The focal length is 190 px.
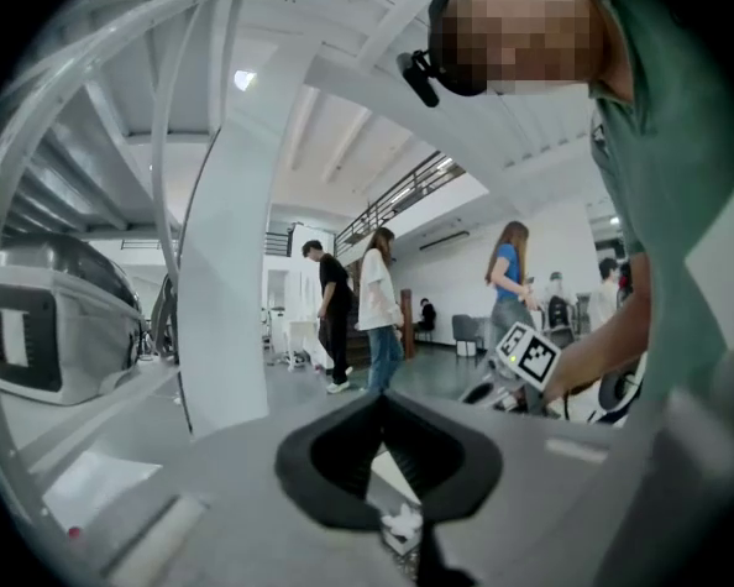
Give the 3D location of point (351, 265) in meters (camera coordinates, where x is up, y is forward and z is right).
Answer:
(0.811, 5.245, -0.439)

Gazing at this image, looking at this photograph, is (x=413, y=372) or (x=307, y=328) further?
(x=307, y=328)

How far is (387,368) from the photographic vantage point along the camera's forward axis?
147.1cm

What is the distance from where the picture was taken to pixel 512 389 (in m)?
0.21

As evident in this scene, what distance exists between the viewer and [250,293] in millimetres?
434

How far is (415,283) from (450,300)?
3.643 ft

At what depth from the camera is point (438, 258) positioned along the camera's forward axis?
4.17 m

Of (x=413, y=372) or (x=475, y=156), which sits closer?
(x=475, y=156)

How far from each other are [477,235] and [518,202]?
1.25 meters

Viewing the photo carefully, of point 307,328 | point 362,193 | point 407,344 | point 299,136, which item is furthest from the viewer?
point 362,193

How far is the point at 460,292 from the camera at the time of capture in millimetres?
3683

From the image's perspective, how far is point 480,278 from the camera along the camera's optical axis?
331.5 centimetres

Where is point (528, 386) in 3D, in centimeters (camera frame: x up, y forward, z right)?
(-13.1, 19.5, 22.8)

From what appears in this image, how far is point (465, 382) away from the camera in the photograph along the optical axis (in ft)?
6.45

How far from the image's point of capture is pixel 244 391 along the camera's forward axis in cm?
39.2

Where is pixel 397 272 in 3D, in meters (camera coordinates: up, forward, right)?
(0.617, 5.351, 0.881)

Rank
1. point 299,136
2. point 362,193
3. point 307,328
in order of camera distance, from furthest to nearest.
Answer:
point 362,193
point 299,136
point 307,328

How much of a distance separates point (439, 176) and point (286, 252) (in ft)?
17.60

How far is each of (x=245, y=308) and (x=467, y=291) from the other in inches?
154.37

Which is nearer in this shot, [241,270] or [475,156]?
[241,270]

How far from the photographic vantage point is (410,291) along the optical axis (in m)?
3.43

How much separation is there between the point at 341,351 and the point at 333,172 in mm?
6545

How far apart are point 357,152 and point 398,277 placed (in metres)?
4.29
